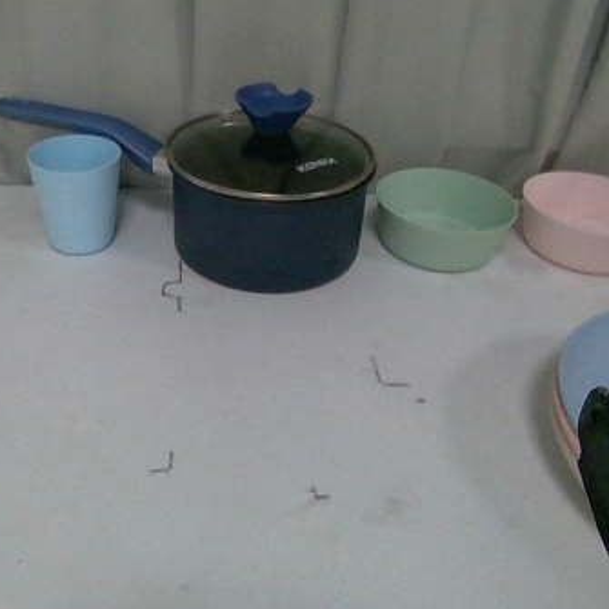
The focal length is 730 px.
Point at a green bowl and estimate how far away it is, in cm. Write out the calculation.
Location: (460, 239)
Edge pixels: (379, 219), (515, 219)
Size in the image = 515 - 379 = 136 px
Real size ≈ 11.3 cm
Distance = focal length · real size / size in the image = 730 · 11.3 / 136 = 60.7 cm
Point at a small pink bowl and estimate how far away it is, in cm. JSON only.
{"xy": [600, 213], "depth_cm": 66.7}
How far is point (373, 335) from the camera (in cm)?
53.6
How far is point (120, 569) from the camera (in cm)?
36.7
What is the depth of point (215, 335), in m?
0.534
